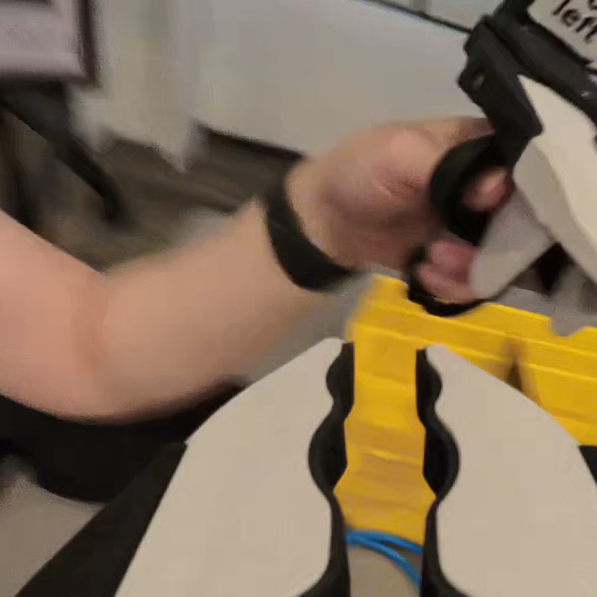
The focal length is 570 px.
whether the spot at column 411, row 426 is farther from the viewer than the spot at column 299, row 474
=> Yes.
whether the spot at column 74, row 377 is farther from the viewer than the spot at column 518, row 245
=> Yes.
whether the spot at column 351, row 56 is farther from the viewer than the spot at column 226, row 557
=> Yes.
How far off is the spot at column 224, row 121 from whoever took this picture (cm)? No need to be exact. Digits only.
=> 299
How far do you reckon the spot at column 411, row 426 is from the spot at column 351, row 56 (cm)? No need to be exact. Digits only.
=> 255
